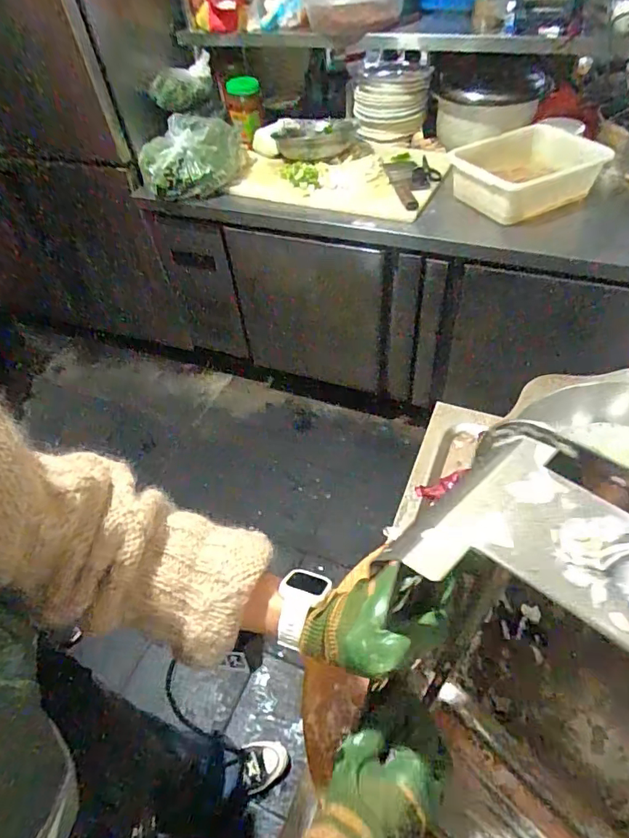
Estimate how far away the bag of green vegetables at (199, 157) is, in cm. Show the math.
Endpoints: (137, 157), (247, 157)
Physical span ~ 30.4 cm
Apparent span = 247 - 137 = 110 px
Focal length ~ 490 px
Depth = focal length * physical span / apparent span = 490 * 30.4 / 110 = 135.4 cm
